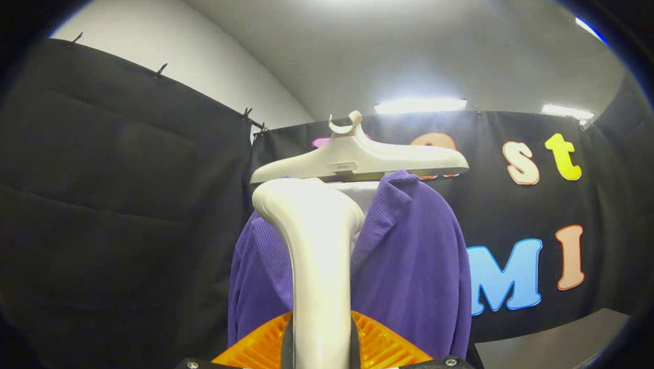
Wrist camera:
1. Verify: the garment steamer at (319, 301) has smaller depth from the camera than the purple garment at (411, 265). Format: JSON
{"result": true}
2. What's the depth of the point at (500, 313) in this frame? In mm, please. A rough figure will do. Format: JSON
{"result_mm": 549}
3. Which of the two, the point at (174, 129) or the point at (362, 172), is further from the camera? Format: JSON
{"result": "point at (174, 129)"}
4. The point at (225, 218): more than 2000 mm from the lens or not? Format: JSON
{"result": false}
5. Is the gap between the camera and the point at (155, 172) smaller than 1600 mm? Format: JSON
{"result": true}
6. Quick sanity check: the point at (151, 183) more than 290 mm out from the camera? Format: JSON
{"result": true}
